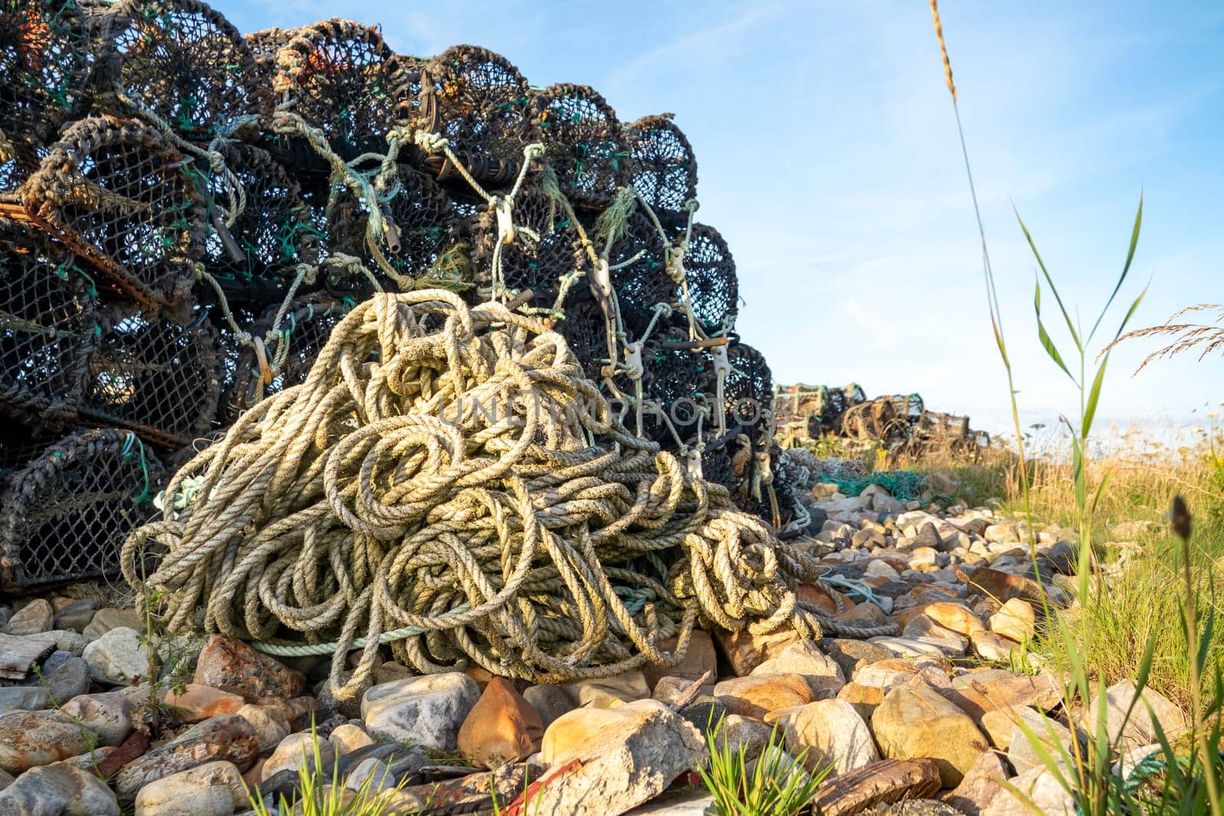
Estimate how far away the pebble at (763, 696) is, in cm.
211.1
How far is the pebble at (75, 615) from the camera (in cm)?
288.3
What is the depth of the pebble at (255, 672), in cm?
226.4
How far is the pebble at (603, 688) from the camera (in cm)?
226.6
